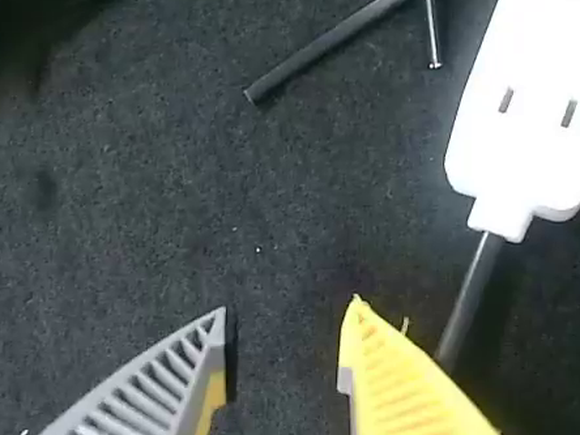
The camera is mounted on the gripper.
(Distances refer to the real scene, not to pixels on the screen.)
[INFO] est. distance the point at <521, 333> to the point at <568, 103>: 2 inches
[INFO] depth difference (the point at <171, 26> farther than the point at <521, 333>): 2 inches
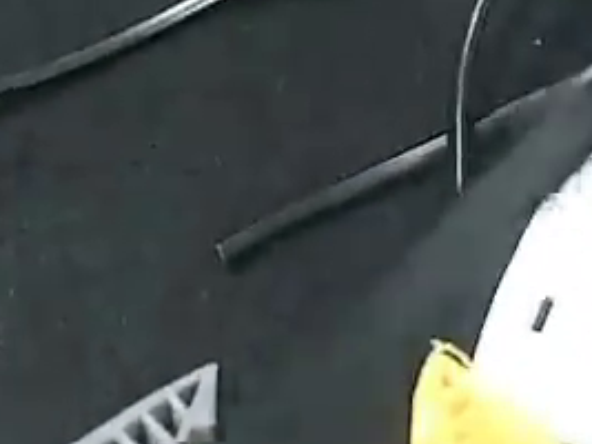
[INFO] est. distance the point at <16, 32> to the point at <32, 331>: 3 inches
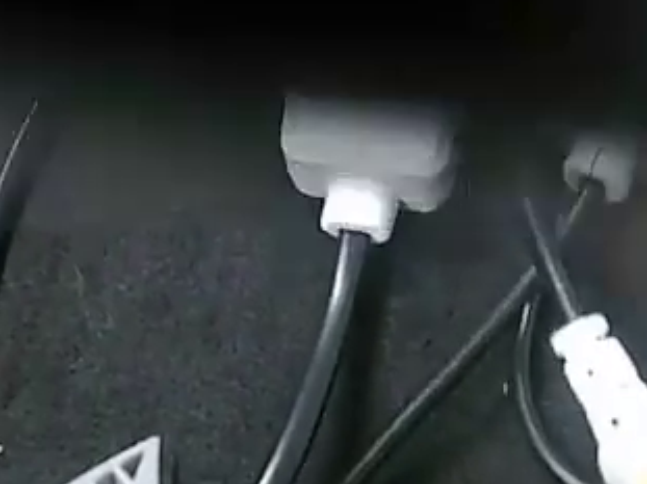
[INFO] est. distance the point at <161, 65> to the point at <80, 472>: 3 inches
